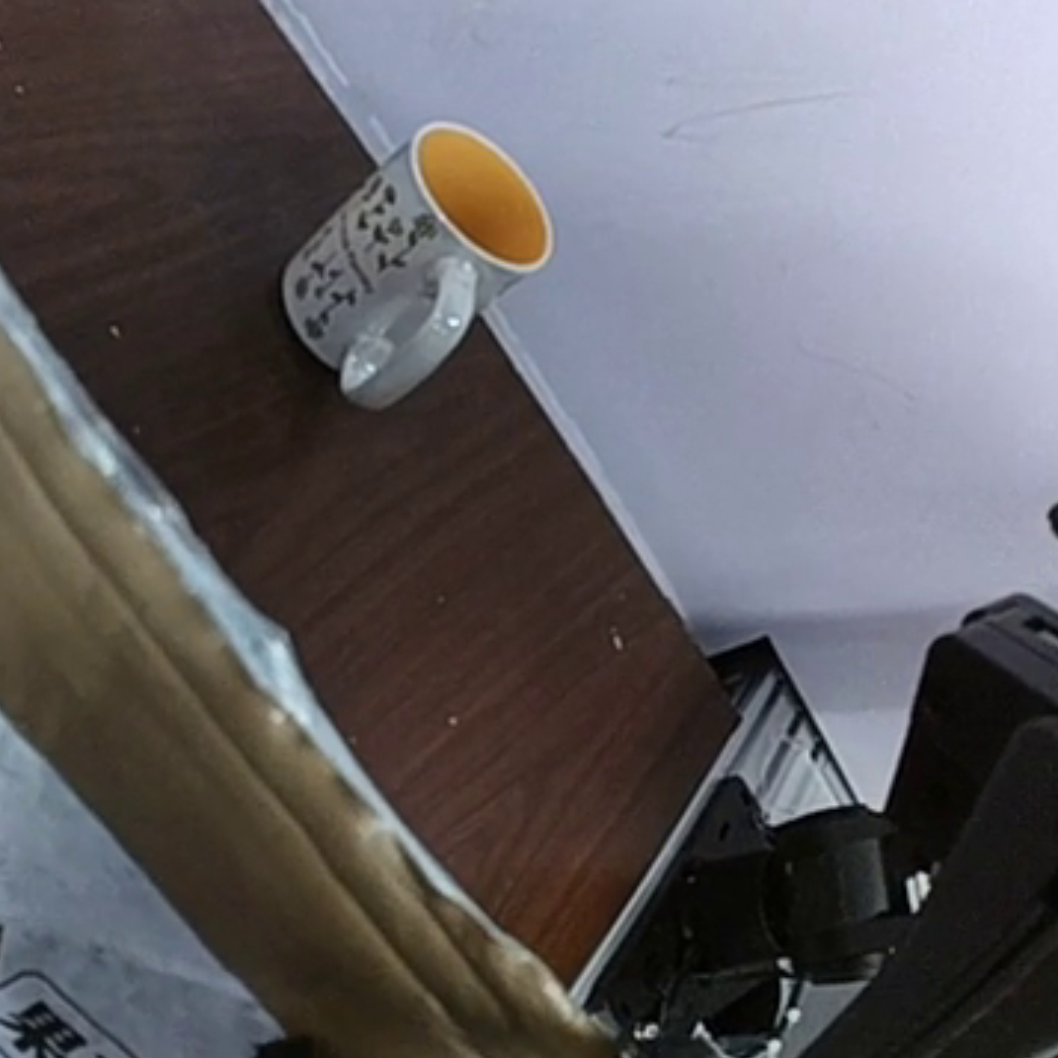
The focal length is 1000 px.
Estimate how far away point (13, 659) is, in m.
0.080
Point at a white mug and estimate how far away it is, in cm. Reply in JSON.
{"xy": [437, 244], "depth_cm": 42.9}
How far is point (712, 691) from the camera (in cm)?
65.1
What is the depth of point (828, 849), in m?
0.461
